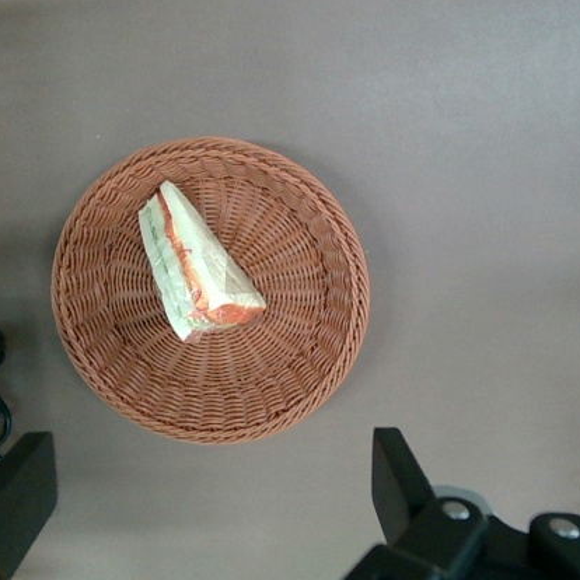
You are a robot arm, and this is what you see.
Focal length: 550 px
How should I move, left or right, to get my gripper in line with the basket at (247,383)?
Left!
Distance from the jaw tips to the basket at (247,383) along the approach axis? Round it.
15 in or so.
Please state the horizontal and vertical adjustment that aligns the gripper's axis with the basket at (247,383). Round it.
Shift 1 in to the left and 6 in down.
